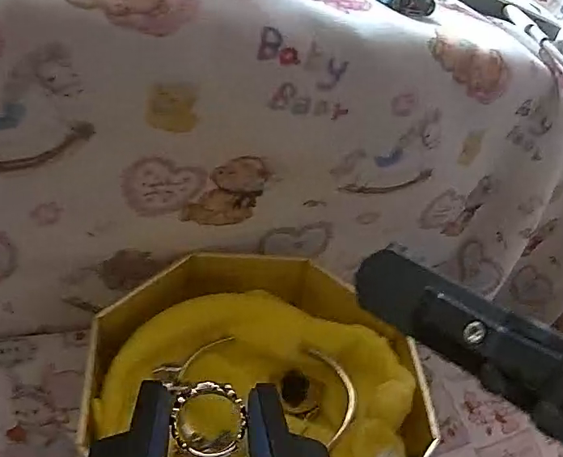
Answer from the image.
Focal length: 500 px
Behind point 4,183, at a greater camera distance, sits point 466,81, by 3.8 cm.
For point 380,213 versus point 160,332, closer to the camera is point 160,332.
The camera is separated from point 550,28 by 22.5 cm.
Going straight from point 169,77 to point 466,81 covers 11.0 cm.
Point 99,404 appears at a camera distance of 14.5 cm.
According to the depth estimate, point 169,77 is 13.2 cm from the camera.
